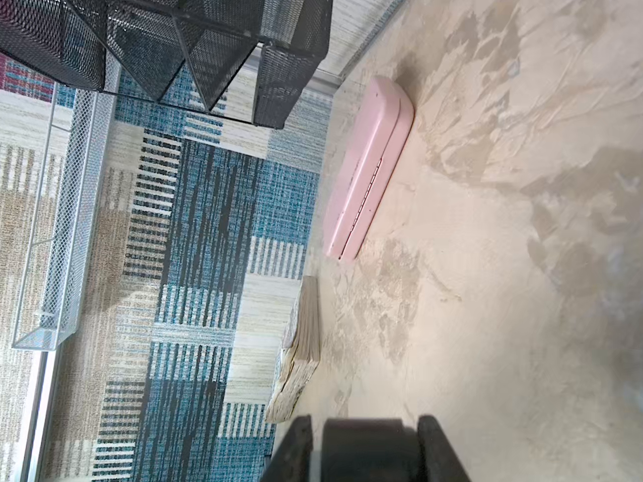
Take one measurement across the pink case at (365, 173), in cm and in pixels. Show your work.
Real size ~ 16.3 cm
Edge pixels: (336, 258), (397, 83)
Apparent size = sqrt((397 - 336)**2 + (258 - 83)**2) = 185 px
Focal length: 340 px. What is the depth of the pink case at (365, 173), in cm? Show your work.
Distance from the camera = focal length * real size / apparent size = 340 * 16.3 / 185 = 30.0 cm
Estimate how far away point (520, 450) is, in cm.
13.2
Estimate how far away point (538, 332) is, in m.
0.132
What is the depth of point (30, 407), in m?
0.551
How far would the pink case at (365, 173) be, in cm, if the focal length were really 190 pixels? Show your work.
Distance from the camera = focal length * real size / apparent size = 190 * 16.3 / 185 = 16.7 cm
